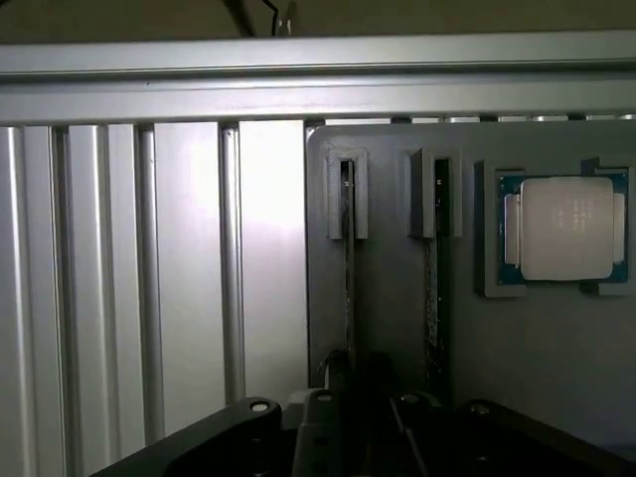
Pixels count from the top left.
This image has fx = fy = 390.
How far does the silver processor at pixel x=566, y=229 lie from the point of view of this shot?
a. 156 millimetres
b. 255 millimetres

a

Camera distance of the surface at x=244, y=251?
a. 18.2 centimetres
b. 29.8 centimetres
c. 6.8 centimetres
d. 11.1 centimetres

a

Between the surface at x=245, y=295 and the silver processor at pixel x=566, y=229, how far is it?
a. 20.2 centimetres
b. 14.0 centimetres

b

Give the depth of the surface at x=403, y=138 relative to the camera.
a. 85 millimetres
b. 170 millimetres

b

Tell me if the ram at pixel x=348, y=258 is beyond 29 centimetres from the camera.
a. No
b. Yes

a

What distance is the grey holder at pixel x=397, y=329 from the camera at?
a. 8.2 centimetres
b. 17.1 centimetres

b

